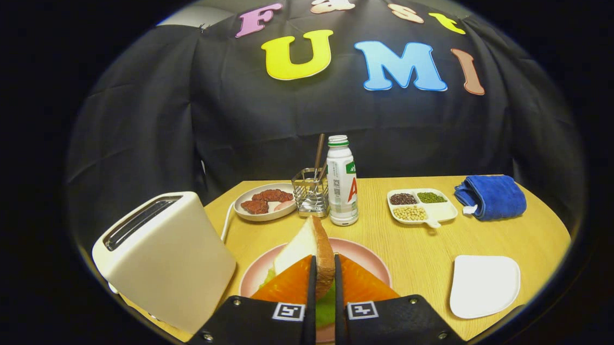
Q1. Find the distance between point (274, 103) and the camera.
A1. 65.9 cm

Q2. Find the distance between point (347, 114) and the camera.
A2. 62.8 cm

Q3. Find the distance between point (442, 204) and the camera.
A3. 30.7 cm

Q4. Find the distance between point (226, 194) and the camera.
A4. 62.9 cm

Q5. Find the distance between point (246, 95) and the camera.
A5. 66.2 cm

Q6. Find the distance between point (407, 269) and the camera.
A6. 19.2 cm

